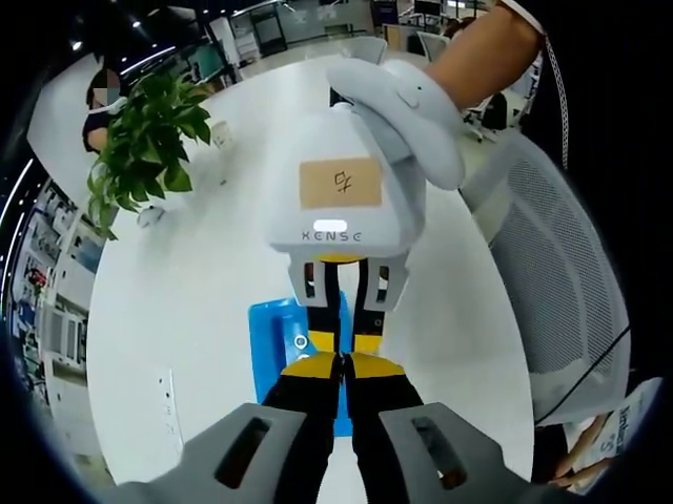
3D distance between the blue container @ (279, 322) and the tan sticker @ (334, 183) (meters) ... 0.27
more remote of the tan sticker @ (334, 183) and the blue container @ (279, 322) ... blue container
